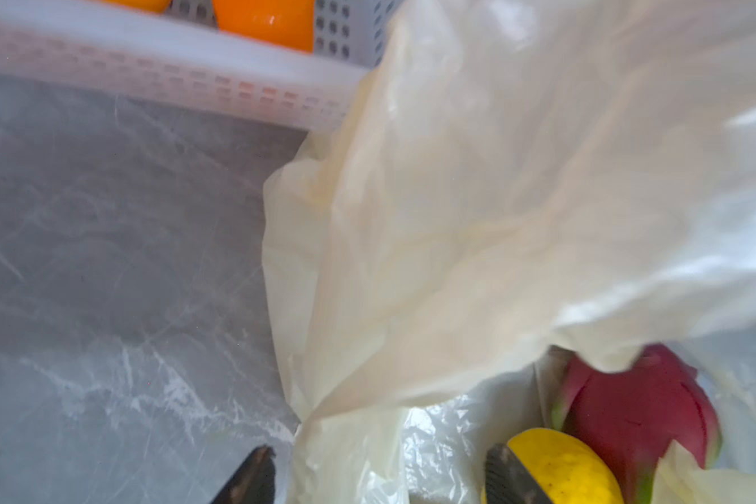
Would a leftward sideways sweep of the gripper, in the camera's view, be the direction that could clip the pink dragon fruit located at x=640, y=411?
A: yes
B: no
B
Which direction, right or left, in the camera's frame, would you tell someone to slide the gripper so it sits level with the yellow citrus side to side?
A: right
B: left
A
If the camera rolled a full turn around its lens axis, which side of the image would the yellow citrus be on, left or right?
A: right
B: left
A
